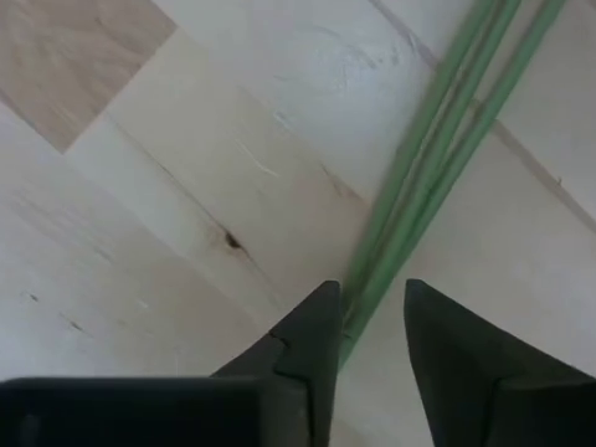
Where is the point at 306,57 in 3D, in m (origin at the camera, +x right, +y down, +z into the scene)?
(0.002, -0.046, 0.111)

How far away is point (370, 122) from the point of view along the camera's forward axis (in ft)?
0.369

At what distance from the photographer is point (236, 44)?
0.364 ft

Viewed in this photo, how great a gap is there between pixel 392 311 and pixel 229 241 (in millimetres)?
51

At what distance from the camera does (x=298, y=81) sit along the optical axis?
0.112 meters

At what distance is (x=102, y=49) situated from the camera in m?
0.111

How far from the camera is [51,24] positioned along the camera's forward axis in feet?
0.363

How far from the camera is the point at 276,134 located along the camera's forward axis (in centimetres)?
11.3

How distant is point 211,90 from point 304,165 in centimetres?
3.2

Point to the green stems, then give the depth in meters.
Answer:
[432,162], 0.113 meters

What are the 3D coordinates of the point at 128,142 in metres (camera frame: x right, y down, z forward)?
(-0.045, -0.022, 0.113)

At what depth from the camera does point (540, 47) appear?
11.1 centimetres

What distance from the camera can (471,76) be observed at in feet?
0.365

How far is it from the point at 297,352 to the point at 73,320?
3.13 inches
